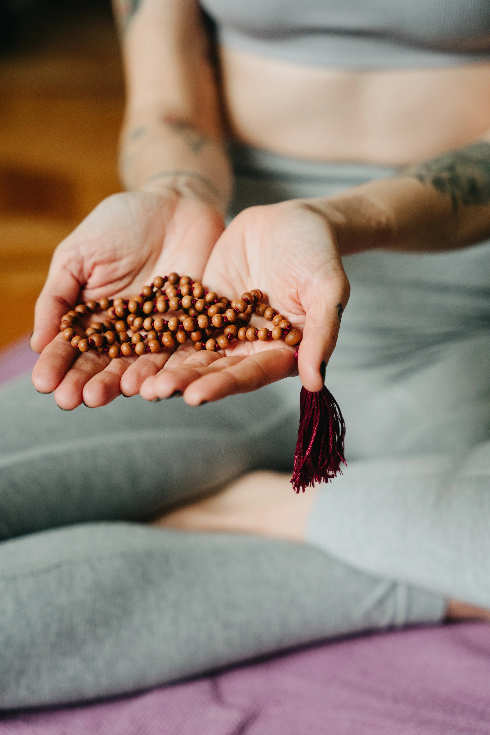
Measured from the camera, the sandalwood mala necklace @ <212, 336> is 55cm away.
